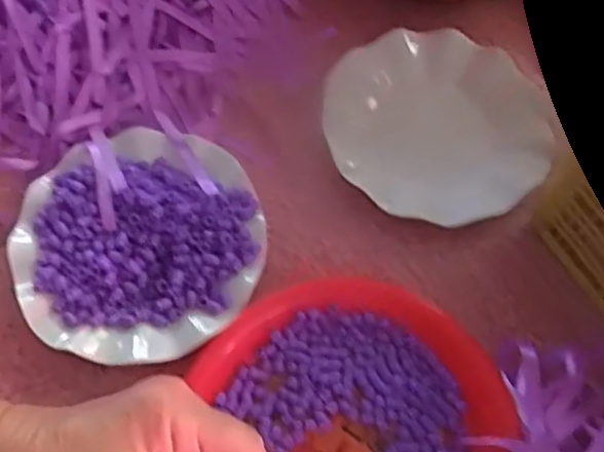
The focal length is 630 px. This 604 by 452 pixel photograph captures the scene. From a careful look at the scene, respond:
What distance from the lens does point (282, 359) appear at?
452 mm

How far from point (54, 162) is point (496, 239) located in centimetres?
36.0

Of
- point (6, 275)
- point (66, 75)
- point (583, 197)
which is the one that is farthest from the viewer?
point (66, 75)

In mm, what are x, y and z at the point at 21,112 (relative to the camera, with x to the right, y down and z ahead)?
(-237, -96, 528)

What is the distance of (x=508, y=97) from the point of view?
0.56m

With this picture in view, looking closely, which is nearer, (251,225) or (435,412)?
(435,412)

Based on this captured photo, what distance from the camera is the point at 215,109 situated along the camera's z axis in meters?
0.55

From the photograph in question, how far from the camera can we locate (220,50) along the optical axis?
0.56 meters

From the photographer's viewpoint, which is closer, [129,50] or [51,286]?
[51,286]

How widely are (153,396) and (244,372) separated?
0.17 meters

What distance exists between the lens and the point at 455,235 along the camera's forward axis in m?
0.49

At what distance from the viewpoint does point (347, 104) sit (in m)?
0.56

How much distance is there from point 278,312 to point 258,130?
0.17 metres

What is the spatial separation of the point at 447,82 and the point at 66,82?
332mm

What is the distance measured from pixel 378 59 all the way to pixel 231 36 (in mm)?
135

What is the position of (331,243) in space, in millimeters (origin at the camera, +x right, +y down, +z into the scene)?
(24, 15, 507)

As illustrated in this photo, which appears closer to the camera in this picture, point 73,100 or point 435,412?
point 435,412

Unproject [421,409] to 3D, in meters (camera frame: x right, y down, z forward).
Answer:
(0.084, 0.128, 0.438)

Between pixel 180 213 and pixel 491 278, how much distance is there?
0.24 m

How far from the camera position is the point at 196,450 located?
0.28 meters

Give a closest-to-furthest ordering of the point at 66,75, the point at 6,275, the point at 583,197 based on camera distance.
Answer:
1. the point at 583,197
2. the point at 6,275
3. the point at 66,75

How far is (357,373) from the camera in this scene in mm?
449

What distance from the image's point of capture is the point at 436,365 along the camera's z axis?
1.485 ft
